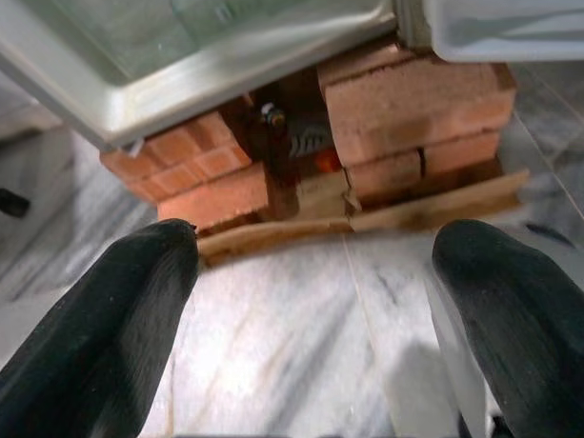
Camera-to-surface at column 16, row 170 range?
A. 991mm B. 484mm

A.

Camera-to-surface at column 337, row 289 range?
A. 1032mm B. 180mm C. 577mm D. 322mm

C.

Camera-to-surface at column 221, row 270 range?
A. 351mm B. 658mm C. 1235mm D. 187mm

B.

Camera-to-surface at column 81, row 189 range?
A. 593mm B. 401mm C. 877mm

C.

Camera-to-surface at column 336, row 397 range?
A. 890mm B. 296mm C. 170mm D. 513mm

D.

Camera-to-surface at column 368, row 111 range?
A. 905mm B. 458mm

B.

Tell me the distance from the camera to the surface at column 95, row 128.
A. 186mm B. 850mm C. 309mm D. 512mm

D.

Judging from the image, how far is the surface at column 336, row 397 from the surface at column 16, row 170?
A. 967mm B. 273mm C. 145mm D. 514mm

A.

